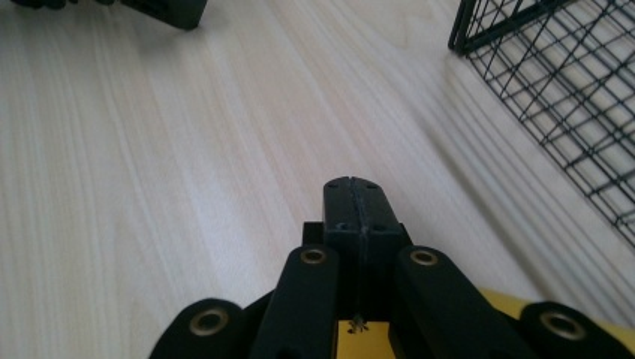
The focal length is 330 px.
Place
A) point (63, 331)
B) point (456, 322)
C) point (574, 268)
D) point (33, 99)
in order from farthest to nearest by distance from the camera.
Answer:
point (33, 99), point (63, 331), point (574, 268), point (456, 322)

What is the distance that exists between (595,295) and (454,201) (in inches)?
2.24

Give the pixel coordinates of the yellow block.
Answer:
(517, 307)

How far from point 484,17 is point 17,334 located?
269mm

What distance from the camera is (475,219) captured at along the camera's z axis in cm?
13.2

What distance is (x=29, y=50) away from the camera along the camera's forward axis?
8.73 inches

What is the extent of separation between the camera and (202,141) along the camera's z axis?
6.67 inches

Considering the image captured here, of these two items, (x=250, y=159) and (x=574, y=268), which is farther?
(x=250, y=159)

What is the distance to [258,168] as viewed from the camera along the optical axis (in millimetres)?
158

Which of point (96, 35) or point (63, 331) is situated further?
point (96, 35)

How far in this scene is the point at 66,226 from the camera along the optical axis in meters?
0.164

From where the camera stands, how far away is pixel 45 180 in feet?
0.584

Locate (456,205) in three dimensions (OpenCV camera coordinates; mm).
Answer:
(58, 11, 136)

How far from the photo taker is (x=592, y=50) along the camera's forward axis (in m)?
0.146

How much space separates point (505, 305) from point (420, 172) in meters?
0.060

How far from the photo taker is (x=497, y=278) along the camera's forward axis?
0.404 feet

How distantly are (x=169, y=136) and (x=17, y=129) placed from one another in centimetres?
10.5

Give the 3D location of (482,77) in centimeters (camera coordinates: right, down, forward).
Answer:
(7.8, -4.8, 15.2)
